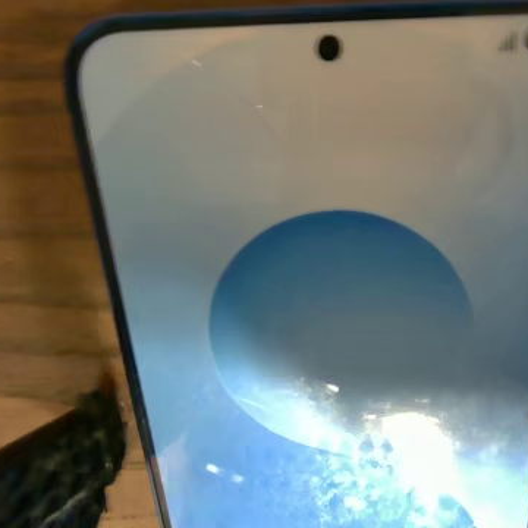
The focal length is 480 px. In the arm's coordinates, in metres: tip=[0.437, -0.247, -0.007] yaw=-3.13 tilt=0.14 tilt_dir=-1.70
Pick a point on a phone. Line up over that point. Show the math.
Phone: pixel (338, 153)
Spot straight below the gripper: (331, 433)
Offset right in the picture: about 0.001 m
Offset up in the picture: about 0.056 m
Picture right, in the arm's axes = (cos(yaw), sin(yaw)) = (cos(-3.13), sin(-3.13)) = (-1.000, -0.012)
Picture up, in the arm's axes = (-sin(yaw), cos(yaw)) = (0.012, -1.000)
Move = offset right * picture right + offset up * picture up = 0.001 * (-1.000, -0.012) + 0.056 * (0.012, -1.000) = (0.000, -0.056) m
Target = tip + move = (0.437, -0.247) + (0.000, -0.056) = (0.437, -0.303) m
Length of the move = sqrt(0.000^2 + (-0.056)^2) = 0.056 m
Lined up to begin with (within 0.02 m)? 0.056 >= 0.02, so no
